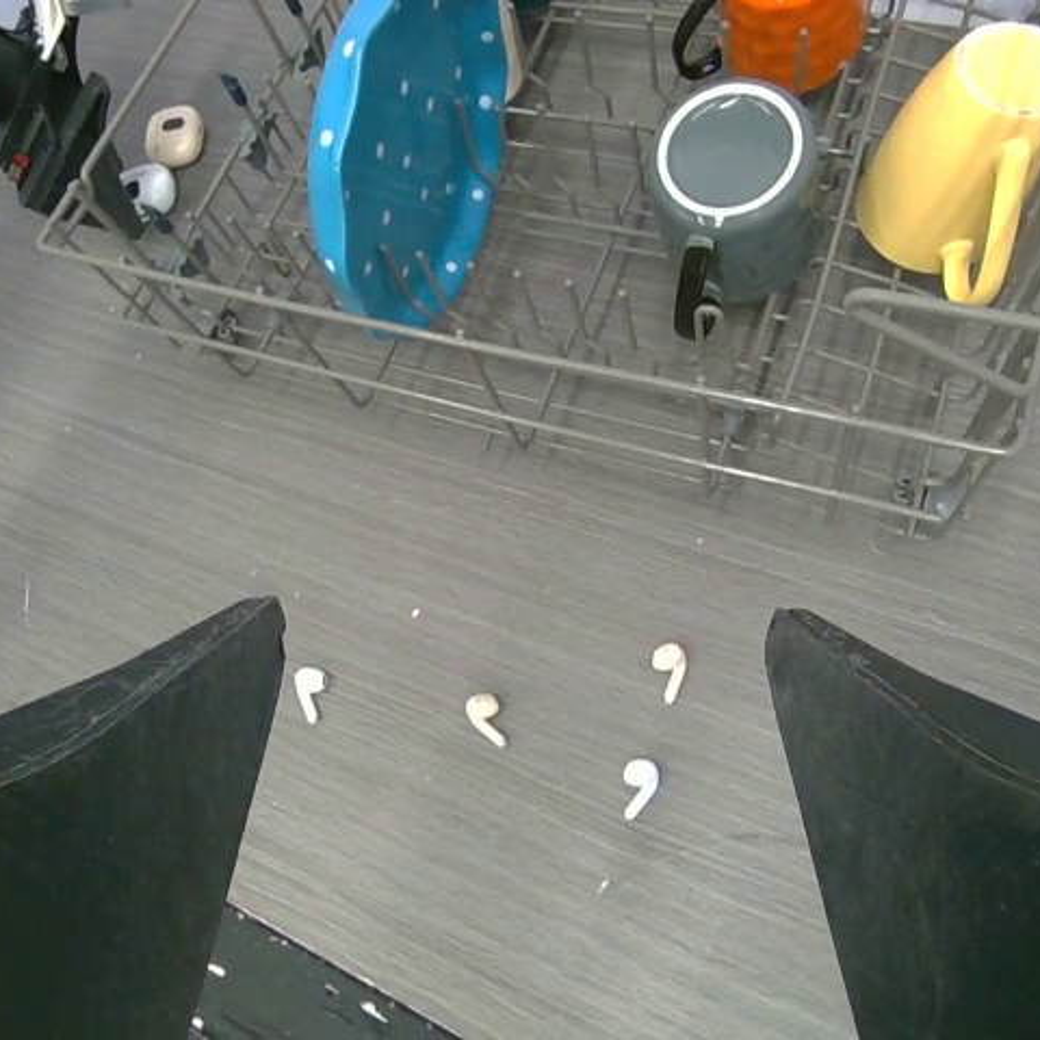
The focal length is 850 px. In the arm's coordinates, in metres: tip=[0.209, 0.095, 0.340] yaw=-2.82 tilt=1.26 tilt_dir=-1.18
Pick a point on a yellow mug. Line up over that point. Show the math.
Yellow mug: pixel (954, 167)
Spot straight below the gripper: (658, 777)
Gap right in the image ~ 0.163 m
Gap up in the image ~ 0.267 m
Image right, in the arm's axes = (cos(yaw), sin(yaw)) = (cos(-2.82), sin(-2.82)) = (-0.949, -0.316)
Image up, in the arm's axes = (-sin(yaw), cos(yaw)) = (0.316, -0.949)
Move = gap right * image right + gap up * image up = 0.163 * (-0.949, -0.316) + 0.267 * (0.316, -0.949) = (-0.070, -0.305) m
New position = tip + move = (0.209, 0.095) + (-0.070, -0.305) = (0.139, -0.210) m
Length of the move = sqrt((-0.070)**2 + (-0.305)**2) = 0.313 m
Lined up to begin with (within 0.02 m)? 0.313 >= 0.02, so no
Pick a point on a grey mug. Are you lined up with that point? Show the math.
Grey mug: pixel (737, 161)
Spot straight below the gripper: (658, 777)
Gap right in the image ~ 0.063 m
Gap up in the image ~ 0.280 m
Image right, in the arm's axes = (cos(yaw), sin(yaw)) = (cos(-2.82), sin(-2.82)) = (-0.949, -0.316)
Image up, in the arm's axes = (-sin(yaw), cos(yaw)) = (0.316, -0.949)
Move = gap right * image right + gap up * image up = 0.063 * (-0.949, -0.316) + 0.280 * (0.316, -0.949) = (0.029, -0.286) m
New position = tip + move = (0.209, 0.095) + (0.029, -0.286) = (0.238, -0.191) m
Length of the move = sqrt(0.029**2 + (-0.286)**2) = 0.287 m
Lined up (within 0.02 m)? 0.287 >= 0.02, so no
